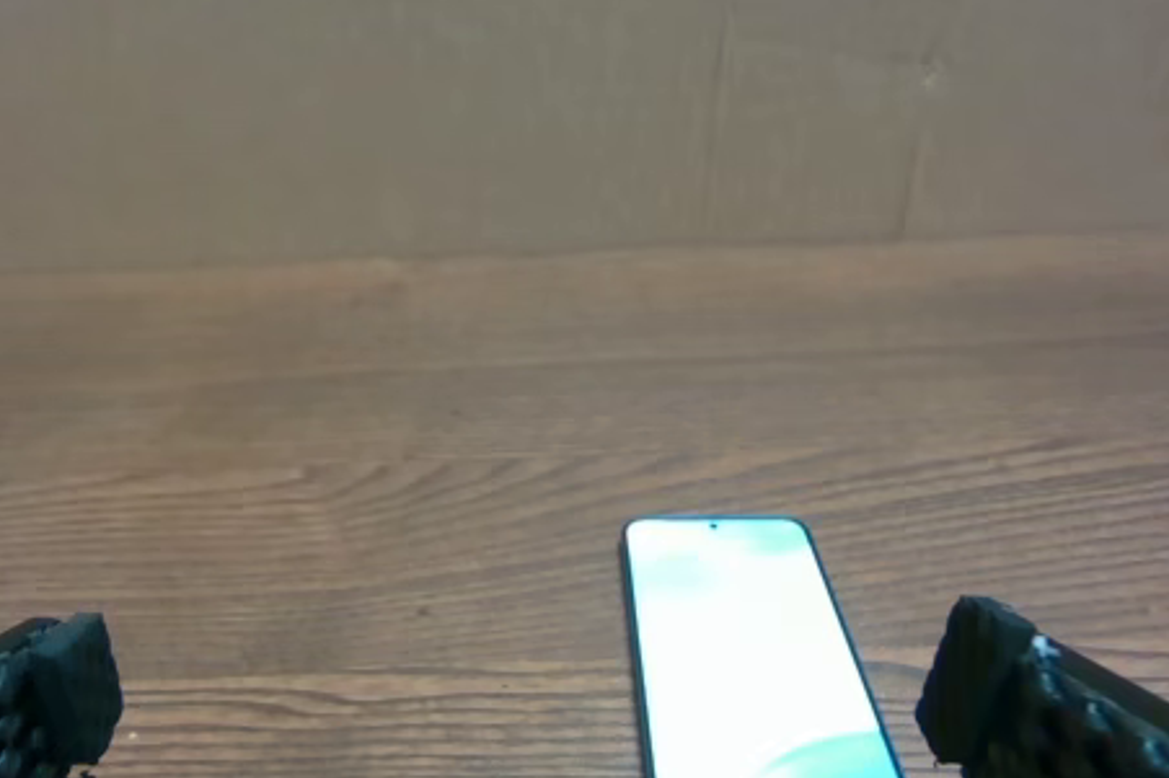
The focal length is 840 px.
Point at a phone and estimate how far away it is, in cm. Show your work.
Pixel: (764, 737)
Opposite edges: (641, 688), (859, 664)
Size in the image = sqrt((859 - 641)**2 + (688 - 664)**2) = 219 px
Physical size ~ 7.7 cm
Distance from the camera = focal length * physical size / size in the image = 840 * 7.7 / 219 = 29.5 cm
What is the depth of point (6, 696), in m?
0.079
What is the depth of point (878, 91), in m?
0.572
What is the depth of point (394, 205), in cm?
60.8
